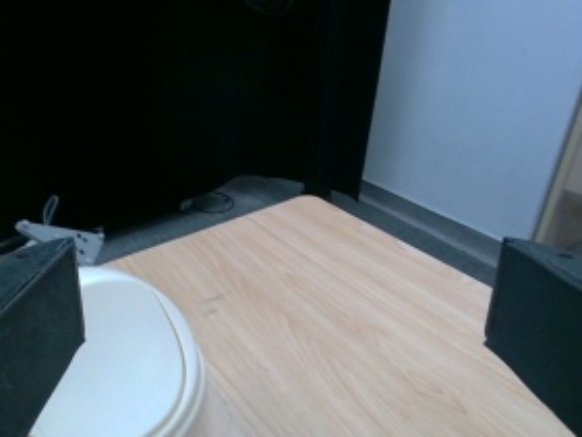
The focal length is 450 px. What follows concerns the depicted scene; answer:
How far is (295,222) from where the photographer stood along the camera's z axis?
69.4cm

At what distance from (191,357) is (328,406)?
197 mm

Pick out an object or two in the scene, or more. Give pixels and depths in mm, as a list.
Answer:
- white lid (121,382): 222 mm

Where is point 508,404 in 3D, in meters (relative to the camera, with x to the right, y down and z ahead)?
(0.192, 0.166, 0.417)

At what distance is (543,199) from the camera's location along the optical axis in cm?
149.0

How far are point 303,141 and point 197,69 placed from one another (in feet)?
1.718

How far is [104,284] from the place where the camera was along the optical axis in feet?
0.779

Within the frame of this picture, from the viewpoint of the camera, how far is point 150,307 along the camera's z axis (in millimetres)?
250

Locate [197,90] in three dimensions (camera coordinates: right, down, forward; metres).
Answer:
(-0.307, -0.421, 1.458)

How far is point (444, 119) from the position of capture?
1651 mm

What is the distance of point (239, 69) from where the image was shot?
1.522m

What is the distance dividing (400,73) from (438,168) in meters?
0.381

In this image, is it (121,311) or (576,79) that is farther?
(576,79)

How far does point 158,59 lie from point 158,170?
36.1 centimetres

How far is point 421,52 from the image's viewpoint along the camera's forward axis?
5.371ft

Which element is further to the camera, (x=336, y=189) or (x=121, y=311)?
(x=336, y=189)

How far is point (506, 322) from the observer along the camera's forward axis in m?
0.094
